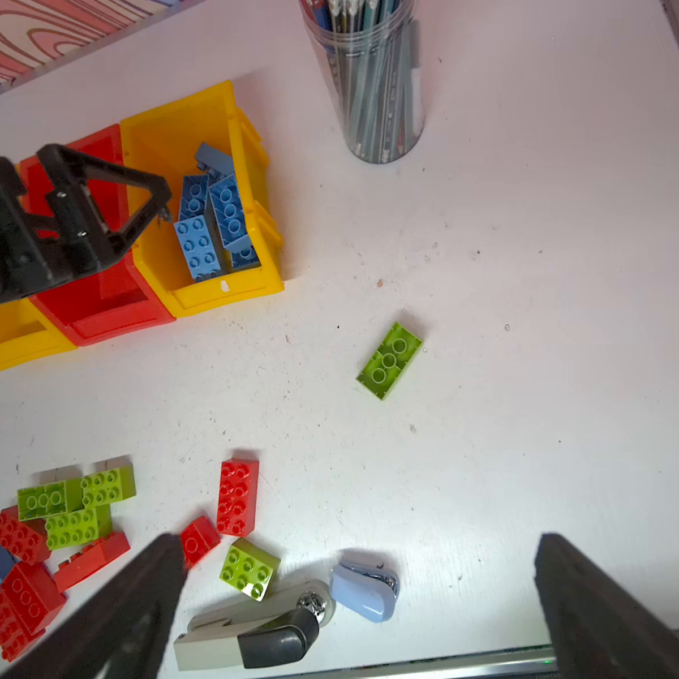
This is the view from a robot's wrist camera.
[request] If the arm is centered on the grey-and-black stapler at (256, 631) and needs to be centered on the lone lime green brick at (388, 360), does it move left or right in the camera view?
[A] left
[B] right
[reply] B
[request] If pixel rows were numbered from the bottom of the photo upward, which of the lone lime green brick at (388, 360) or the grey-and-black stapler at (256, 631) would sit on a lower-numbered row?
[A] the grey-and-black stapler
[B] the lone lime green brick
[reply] A
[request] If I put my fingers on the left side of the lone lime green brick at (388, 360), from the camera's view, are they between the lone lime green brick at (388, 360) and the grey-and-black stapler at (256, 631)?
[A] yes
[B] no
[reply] A
